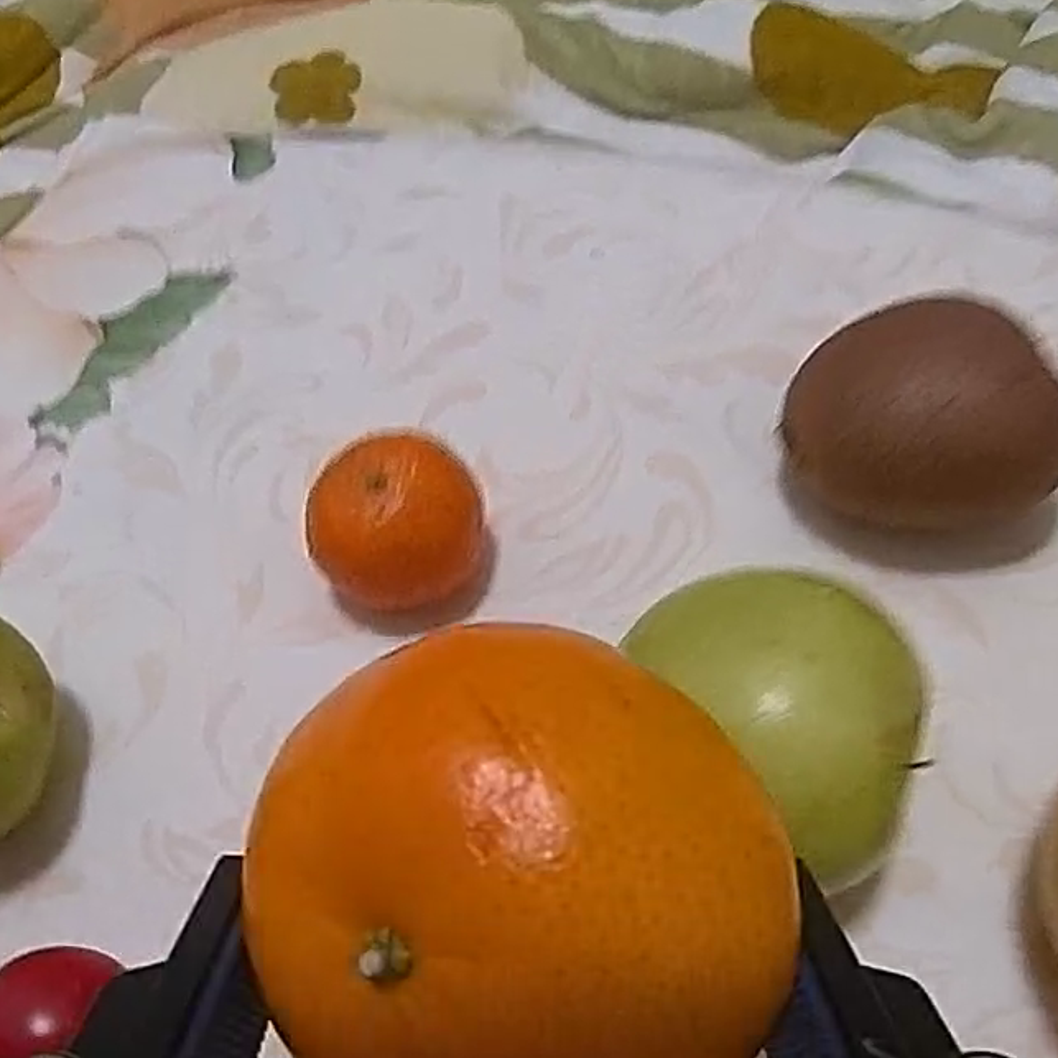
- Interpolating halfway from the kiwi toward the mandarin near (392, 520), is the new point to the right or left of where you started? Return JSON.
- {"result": "left"}
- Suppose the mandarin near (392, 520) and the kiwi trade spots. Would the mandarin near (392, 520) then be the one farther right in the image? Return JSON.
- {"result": "yes"}
